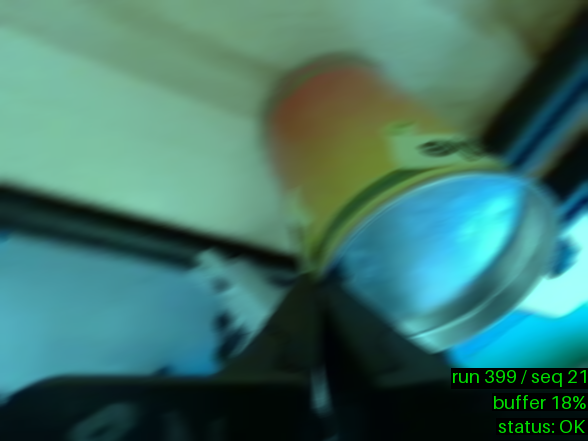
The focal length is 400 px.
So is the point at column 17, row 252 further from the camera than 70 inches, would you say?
No.
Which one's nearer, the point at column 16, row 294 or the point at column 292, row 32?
The point at column 292, row 32.
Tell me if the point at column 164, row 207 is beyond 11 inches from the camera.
No.
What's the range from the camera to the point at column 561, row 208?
Approx. 8.5 inches.
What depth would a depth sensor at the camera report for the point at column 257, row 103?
Approx. 6.7 inches.
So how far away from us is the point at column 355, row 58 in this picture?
Approx. 6.5 inches.
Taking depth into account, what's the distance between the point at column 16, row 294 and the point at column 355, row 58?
Approx. 53.7 inches.
